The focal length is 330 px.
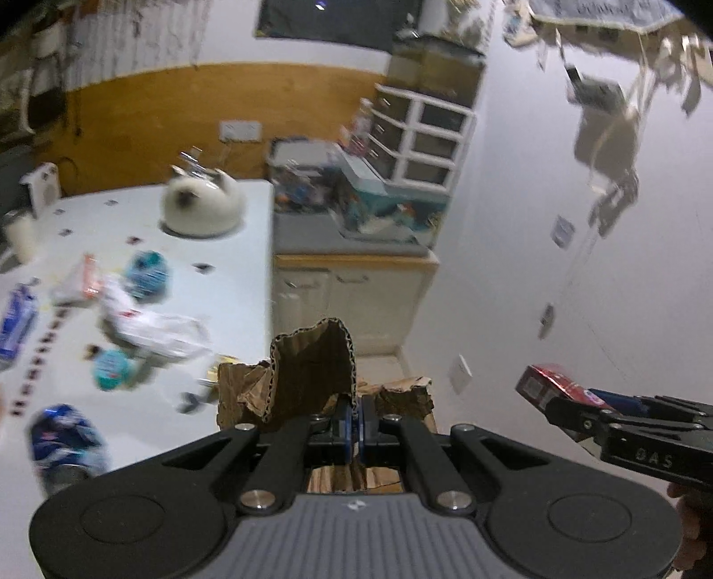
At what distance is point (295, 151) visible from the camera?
1070 millimetres

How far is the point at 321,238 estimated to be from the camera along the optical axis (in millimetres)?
1019

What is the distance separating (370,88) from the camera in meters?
1.140

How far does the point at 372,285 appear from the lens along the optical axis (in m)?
1.124

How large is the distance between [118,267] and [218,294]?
0.215 m

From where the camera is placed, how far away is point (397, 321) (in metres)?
1.290

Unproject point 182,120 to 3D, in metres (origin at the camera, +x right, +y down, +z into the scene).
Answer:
(-0.719, -0.845, 1.043)

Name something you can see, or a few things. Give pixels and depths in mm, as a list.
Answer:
- white plastic bag (152, 328): 332 mm
- white table (250, 214): 643 mm

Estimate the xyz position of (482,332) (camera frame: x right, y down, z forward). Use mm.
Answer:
(346, 19, 871)

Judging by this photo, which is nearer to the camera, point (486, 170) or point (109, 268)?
point (109, 268)

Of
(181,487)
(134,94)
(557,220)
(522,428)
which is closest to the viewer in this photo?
(181,487)

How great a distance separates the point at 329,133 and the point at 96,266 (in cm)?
112.5

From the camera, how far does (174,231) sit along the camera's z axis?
55.6cm

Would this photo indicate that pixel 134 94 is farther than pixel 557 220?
Yes

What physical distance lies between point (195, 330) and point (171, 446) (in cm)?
14.4

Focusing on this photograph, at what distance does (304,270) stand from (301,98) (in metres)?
0.766

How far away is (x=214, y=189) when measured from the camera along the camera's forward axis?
1.678ft

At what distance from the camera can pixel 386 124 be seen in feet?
2.891
